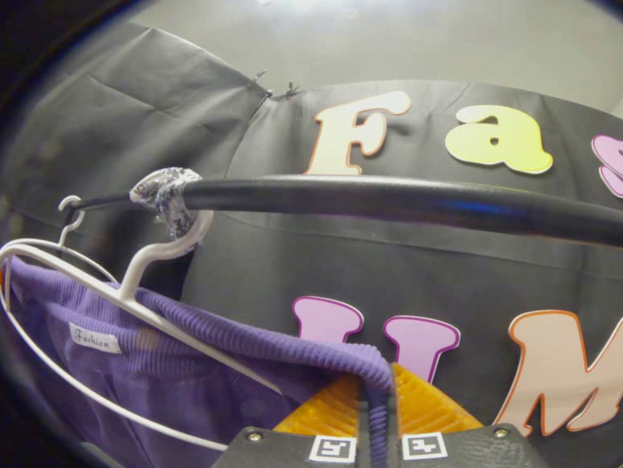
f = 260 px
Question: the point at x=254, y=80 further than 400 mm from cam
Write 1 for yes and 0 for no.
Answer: 1

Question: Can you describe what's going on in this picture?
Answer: A gripper with orange fingers is at the edge of a piece of clothing that is on a white hanger near a dark rail. Behind it is a black backdrop decorated with large colourful cut-out letters. Another white hanger hook can be seen further along the rail.

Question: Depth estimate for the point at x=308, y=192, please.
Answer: 97 mm

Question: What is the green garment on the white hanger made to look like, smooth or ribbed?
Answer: It's ribbed, but the garment is purple, not green.

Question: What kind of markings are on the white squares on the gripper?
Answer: Black and white blocky marker patterns.

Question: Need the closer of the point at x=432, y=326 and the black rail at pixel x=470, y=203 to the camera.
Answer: the black rail at pixel x=470, y=203

